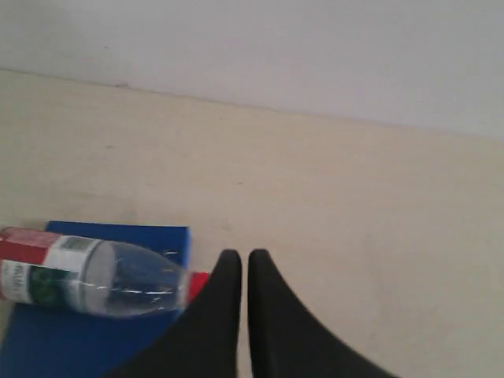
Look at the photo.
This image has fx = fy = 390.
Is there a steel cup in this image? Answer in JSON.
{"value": false}
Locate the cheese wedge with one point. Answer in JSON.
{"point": null}
